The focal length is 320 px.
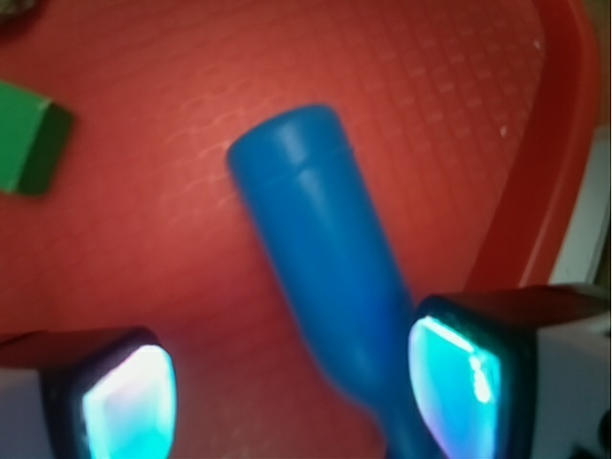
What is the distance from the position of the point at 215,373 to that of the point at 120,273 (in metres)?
0.046

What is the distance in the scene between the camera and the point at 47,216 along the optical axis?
99 mm

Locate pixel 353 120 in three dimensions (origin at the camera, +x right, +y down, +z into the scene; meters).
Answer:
(0.022, -0.040, 0.110)

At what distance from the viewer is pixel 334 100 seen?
0.357 ft

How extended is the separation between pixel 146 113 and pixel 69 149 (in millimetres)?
28

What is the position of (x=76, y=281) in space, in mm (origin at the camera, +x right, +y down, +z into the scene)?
(-71, 16, 101)

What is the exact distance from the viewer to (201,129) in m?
0.104

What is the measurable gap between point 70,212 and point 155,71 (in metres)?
0.055

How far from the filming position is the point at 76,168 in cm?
10.0

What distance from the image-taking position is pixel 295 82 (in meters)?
0.107

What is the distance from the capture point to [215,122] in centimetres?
10.5

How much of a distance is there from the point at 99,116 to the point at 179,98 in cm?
2.7

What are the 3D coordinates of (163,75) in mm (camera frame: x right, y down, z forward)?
(-42, -53, 102)

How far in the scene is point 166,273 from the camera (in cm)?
10.4

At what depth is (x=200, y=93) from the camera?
104mm

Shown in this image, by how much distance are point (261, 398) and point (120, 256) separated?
6.8 centimetres

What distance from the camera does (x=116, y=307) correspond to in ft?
0.334

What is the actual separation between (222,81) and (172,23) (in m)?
0.027
